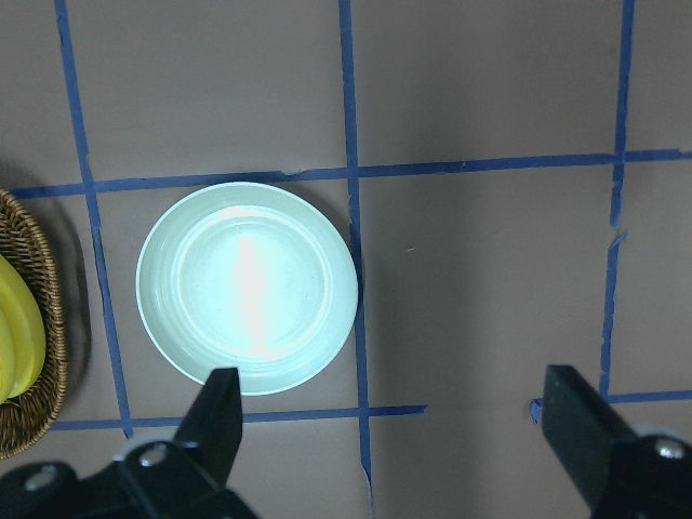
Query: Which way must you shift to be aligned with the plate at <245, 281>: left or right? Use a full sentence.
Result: To reach the plate at <245, 281>, the hand has to go left.
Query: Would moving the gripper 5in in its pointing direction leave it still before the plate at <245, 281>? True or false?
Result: True
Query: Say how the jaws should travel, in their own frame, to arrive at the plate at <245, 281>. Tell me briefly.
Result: Move 4.7in to the left, 1.9in down and 12.0in forward.
